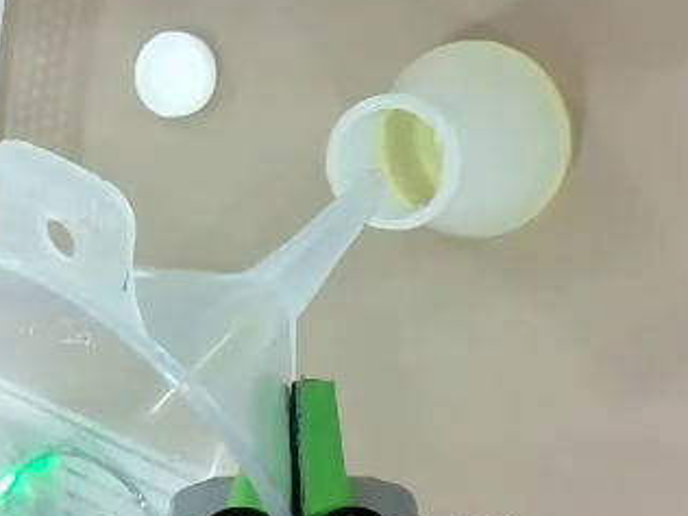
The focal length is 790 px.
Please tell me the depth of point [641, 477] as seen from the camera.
It's about 43 centimeters away.
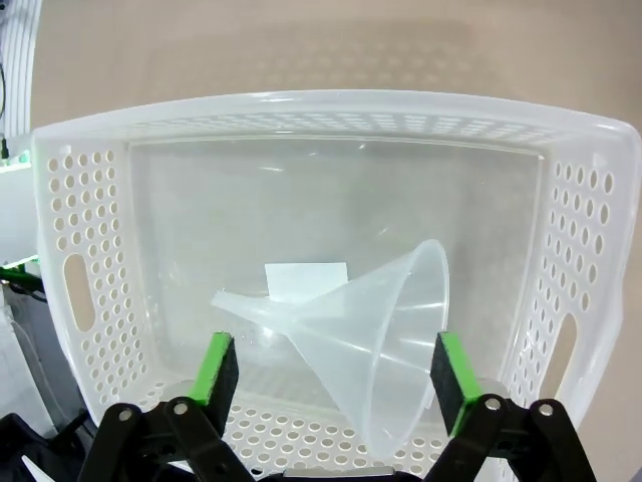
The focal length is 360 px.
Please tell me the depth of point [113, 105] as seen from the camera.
It's about 22 centimeters away.
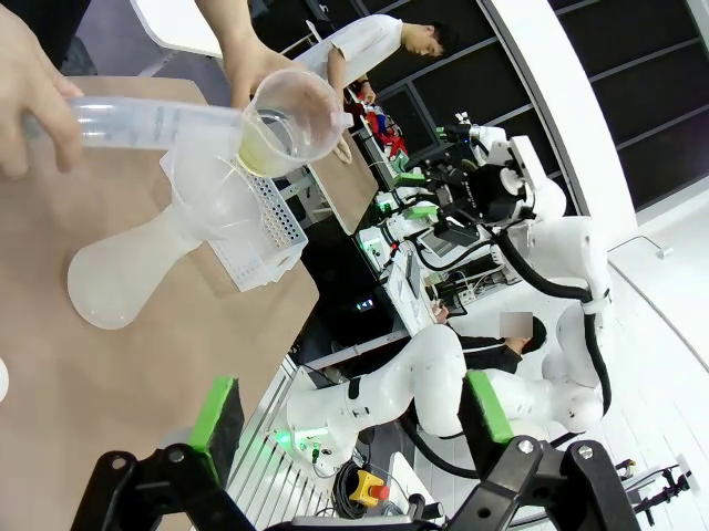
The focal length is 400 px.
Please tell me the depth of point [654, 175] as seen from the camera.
It's about 371 centimeters away.
